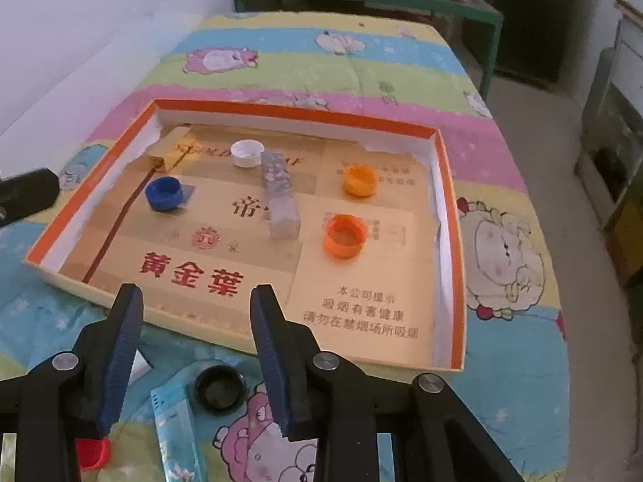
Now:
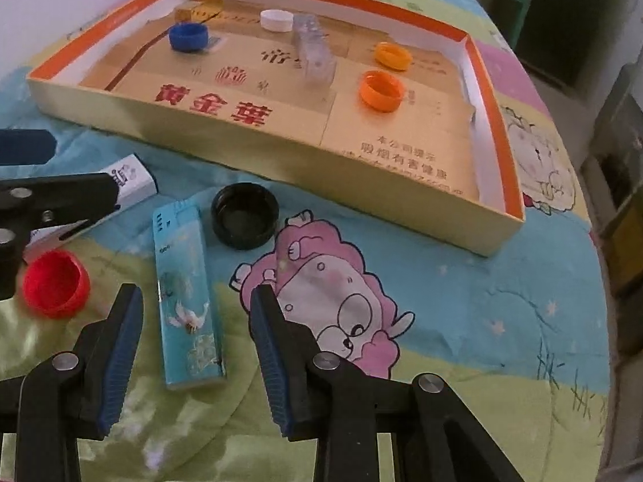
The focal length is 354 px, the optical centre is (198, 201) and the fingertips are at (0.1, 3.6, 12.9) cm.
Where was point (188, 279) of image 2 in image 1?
[181, 446]
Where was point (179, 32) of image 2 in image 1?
[155, 191]
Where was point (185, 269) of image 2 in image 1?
[178, 439]
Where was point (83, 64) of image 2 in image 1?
[72, 230]
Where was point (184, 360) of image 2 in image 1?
out of view
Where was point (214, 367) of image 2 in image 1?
out of view
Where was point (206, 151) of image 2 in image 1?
[187, 328]
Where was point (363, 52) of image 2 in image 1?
[331, 177]
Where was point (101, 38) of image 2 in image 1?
[86, 197]
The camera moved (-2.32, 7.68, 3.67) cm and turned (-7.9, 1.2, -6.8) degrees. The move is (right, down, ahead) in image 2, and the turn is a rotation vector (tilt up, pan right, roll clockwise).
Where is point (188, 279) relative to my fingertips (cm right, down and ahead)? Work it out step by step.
Match in image 1: (181, 446)
Lens distortion: too large to triangulate
Depth ≈ 13.8 cm
Right of the camera = (x − centre x) × depth ÷ focal length = (188 − 198) × 13.8 ÷ 354 = -0.4 cm
Down from the camera = (y − centre y) × depth ÷ focal length = (279 − 201) × 13.8 ÷ 354 = 3.0 cm
From the fingertips = (right, down, depth) − fingertips = (-0.4, 3.0, 13.8) − (0.1, 3.6, 12.9) = (-0.5, -0.6, 0.9) cm
Between the fingers? maybe
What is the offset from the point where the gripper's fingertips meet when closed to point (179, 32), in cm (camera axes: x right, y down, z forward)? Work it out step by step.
Match in image 1: (155, 191)
Lens distortion: too large to triangulate
Depth ≈ 25.3 cm
Right of the camera ≈ -1.5 cm
Down from the camera ≈ -13.2 cm
From the fingertips = (right, down, depth) − fingertips = (-1.5, -13.2, 25.3) − (0.1, 3.6, 12.9) = (-1.6, -16.8, 12.4) cm
Between the fingers? no
